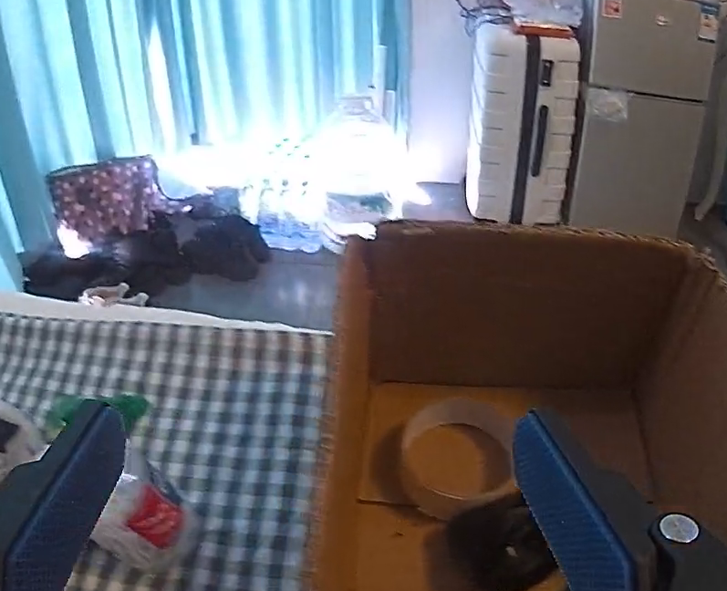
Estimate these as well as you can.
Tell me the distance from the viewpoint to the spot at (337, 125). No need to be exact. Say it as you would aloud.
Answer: one hundred forty-nine centimetres
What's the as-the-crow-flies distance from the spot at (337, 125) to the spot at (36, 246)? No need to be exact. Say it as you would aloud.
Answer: ninety-three centimetres
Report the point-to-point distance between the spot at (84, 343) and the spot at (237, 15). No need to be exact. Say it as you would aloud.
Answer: one hundred seventy centimetres
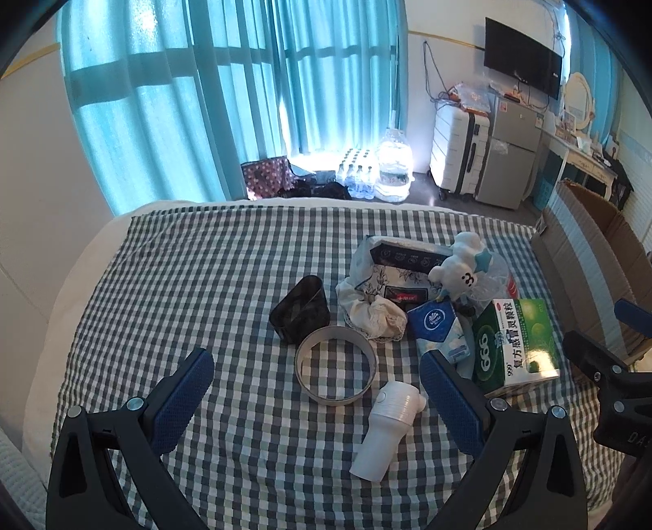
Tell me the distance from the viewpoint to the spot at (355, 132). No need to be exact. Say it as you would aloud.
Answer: one hundred sixty-nine centimetres
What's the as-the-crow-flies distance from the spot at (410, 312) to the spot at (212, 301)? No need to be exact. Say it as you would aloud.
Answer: twenty-six centimetres
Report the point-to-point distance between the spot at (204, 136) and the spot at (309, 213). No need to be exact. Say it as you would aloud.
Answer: eighty centimetres
